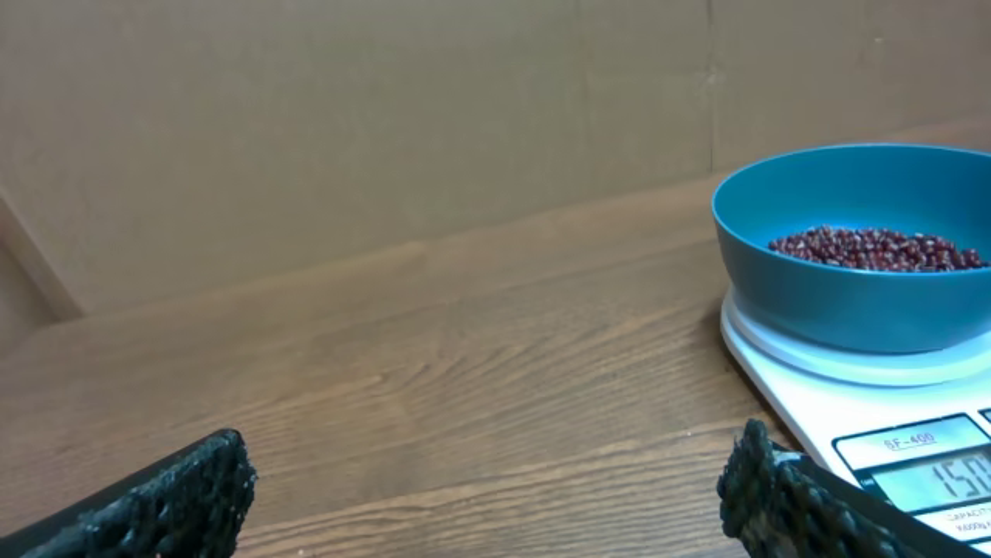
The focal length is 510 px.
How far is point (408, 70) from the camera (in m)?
0.534
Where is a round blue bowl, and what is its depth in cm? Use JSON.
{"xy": [909, 188], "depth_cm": 33.2}
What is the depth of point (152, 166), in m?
0.553
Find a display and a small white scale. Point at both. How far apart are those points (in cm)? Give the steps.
Display: at (945, 481), depth ~ 22.6 cm
Small white scale: at (886, 413), depth ~ 25.7 cm
Offset in the image plane ~ 2.3 cm
Depth offset = 25.7 - 22.6 = 3.1 cm
Straight-line distance = sqrt(offset in the image plane**2 + depth offset**2) = sqrt(2.3**2 + 3.1**2) = 3.9 cm
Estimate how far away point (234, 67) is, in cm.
51.5
